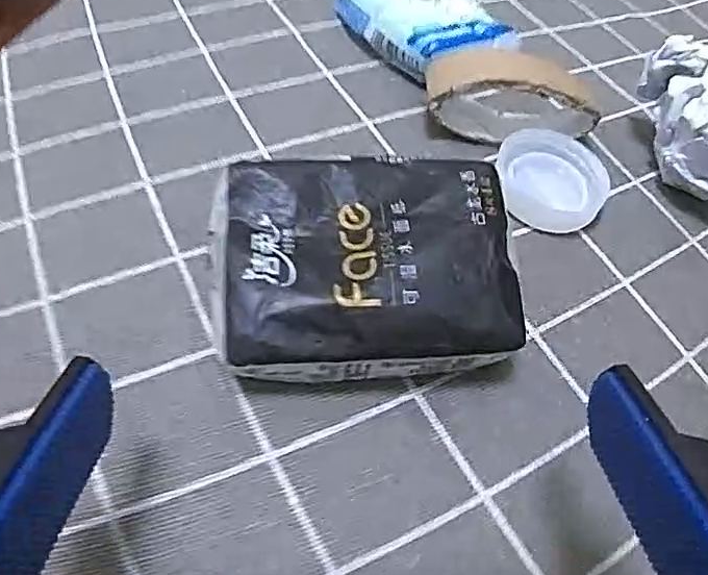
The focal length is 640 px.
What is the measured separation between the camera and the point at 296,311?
0.15 meters

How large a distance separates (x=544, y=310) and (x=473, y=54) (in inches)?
3.68

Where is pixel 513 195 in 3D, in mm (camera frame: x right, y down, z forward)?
(53, -30, 206)

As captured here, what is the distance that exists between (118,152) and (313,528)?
135mm

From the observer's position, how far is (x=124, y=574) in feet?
0.41

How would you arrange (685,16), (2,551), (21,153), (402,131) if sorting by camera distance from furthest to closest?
(685,16) → (402,131) → (21,153) → (2,551)

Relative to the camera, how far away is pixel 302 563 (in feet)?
0.44

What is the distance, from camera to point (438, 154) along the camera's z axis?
219 mm

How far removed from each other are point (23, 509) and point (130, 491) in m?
0.06

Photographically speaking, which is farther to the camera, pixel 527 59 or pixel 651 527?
pixel 527 59

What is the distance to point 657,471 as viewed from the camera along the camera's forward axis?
90mm

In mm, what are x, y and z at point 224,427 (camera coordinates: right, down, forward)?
(-31, 34, 150)

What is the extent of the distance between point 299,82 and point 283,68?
1.1 centimetres

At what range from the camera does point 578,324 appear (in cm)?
18.2

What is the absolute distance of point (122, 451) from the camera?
5.61 inches

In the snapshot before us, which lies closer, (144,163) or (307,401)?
(307,401)

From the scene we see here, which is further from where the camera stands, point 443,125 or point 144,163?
point 443,125

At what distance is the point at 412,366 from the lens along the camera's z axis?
15.3 cm

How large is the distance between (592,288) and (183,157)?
0.14m

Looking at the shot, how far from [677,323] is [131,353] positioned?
0.16m

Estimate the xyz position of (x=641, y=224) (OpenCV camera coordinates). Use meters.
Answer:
(0.102, -0.020, 0.210)

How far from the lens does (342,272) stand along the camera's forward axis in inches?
5.95

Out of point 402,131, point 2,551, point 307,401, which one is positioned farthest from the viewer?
point 402,131
